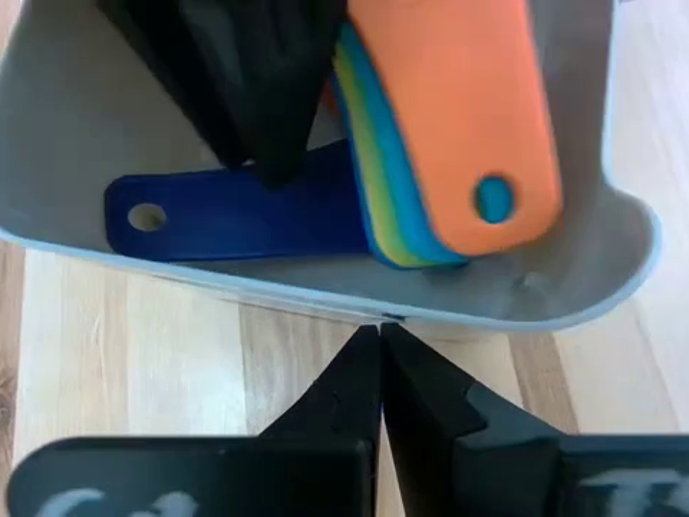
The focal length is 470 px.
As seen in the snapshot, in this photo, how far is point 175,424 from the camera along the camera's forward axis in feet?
0.515

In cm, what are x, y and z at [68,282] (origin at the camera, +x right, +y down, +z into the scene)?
(-10.7, 0.9, 17.6)

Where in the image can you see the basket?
(300,293)

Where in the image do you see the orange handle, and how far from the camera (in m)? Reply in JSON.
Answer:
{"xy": [460, 117], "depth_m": 0.091}

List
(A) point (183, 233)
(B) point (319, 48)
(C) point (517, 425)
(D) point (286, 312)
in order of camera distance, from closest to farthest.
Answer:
(C) point (517, 425)
(B) point (319, 48)
(A) point (183, 233)
(D) point (286, 312)

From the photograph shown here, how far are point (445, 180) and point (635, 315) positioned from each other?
9.6cm

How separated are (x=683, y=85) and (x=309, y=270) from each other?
15.1cm

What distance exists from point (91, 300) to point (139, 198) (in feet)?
0.202

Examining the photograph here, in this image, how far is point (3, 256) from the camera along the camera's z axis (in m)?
0.182

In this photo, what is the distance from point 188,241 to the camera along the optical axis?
0.133 meters

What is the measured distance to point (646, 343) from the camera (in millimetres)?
148

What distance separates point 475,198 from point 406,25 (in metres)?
0.038

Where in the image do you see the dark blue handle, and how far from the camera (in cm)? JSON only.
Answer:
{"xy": [236, 216], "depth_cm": 13.6}

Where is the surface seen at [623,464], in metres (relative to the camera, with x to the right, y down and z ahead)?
(0.021, 0.016, 0.035)

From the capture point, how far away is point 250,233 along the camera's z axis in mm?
136

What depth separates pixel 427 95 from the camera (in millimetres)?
89

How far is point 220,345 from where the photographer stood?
0.163 metres

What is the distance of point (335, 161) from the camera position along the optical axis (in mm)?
139

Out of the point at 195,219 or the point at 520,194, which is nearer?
the point at 520,194

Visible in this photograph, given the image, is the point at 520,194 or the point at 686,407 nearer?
the point at 520,194
